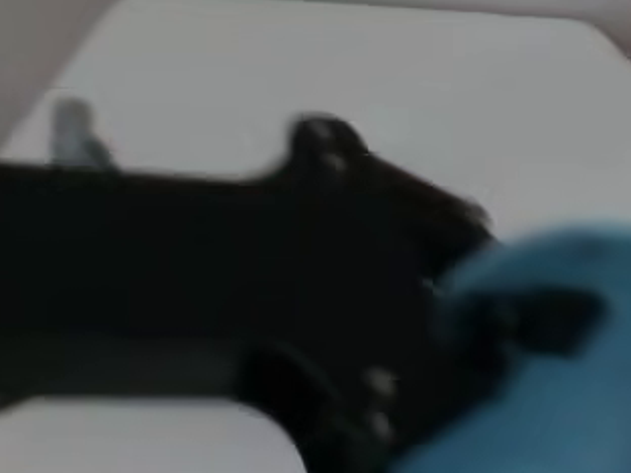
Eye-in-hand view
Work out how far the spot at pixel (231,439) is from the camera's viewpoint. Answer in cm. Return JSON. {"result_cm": 48.9}
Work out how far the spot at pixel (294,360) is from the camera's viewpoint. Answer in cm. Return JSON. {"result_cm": 26.2}
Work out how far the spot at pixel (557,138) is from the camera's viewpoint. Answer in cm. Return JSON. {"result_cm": 49.7}
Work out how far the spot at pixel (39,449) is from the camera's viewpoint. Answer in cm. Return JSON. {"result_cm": 55.1}
